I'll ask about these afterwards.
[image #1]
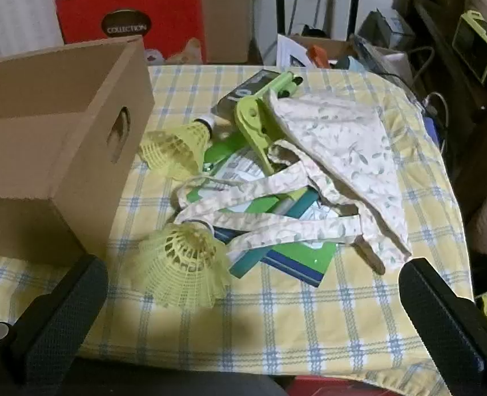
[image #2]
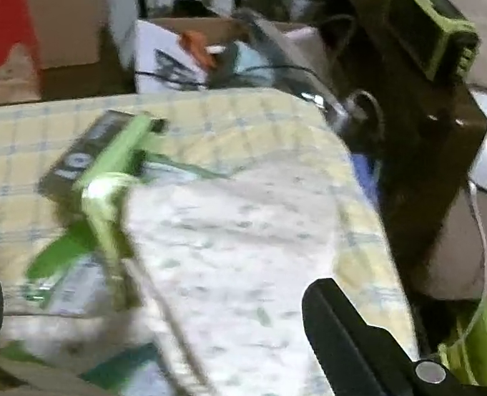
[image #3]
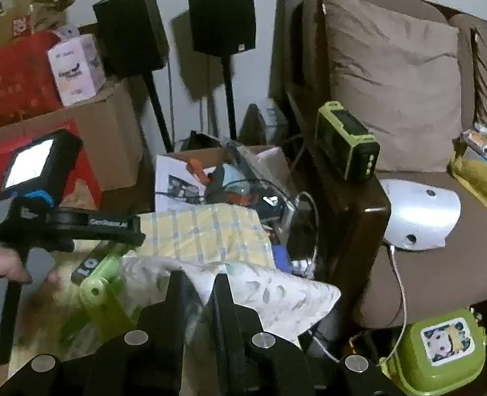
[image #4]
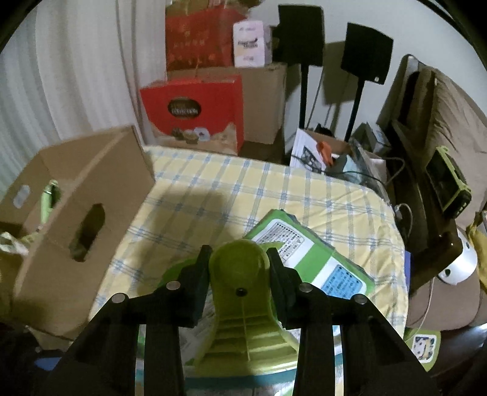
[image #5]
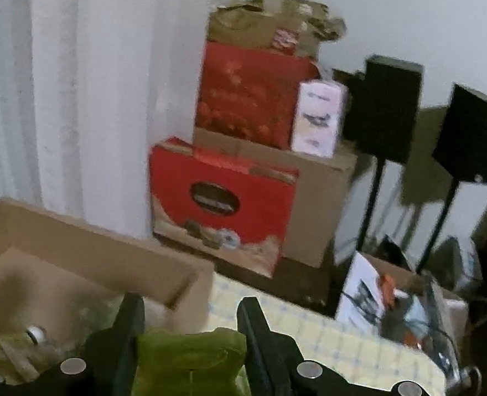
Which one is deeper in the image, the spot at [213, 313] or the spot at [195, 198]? the spot at [195, 198]
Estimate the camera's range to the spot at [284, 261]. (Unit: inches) approximately 33 in
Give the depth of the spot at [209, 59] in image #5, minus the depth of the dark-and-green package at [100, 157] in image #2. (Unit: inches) 16 in
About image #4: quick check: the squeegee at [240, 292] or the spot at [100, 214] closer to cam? the squeegee at [240, 292]
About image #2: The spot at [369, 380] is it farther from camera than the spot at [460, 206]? no
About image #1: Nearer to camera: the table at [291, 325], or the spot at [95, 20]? the table at [291, 325]
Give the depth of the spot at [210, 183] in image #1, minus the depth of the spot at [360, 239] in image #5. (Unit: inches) -25 in
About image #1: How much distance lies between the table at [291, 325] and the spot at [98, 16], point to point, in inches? approximately 28 in
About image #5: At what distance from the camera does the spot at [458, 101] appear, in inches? approximately 29 in
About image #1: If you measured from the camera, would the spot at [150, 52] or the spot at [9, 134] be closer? the spot at [9, 134]
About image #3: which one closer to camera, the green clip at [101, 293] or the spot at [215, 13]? the green clip at [101, 293]
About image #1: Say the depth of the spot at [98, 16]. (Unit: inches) approximately 25 in
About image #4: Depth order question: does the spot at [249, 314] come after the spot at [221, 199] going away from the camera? no
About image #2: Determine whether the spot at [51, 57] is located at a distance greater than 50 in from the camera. no
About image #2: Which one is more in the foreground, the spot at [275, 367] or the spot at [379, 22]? the spot at [275, 367]
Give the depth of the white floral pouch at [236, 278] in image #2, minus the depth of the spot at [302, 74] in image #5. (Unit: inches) -17 in
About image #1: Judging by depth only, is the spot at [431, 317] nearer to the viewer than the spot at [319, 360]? yes
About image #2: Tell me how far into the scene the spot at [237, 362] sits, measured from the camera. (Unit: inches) approximately 9 in
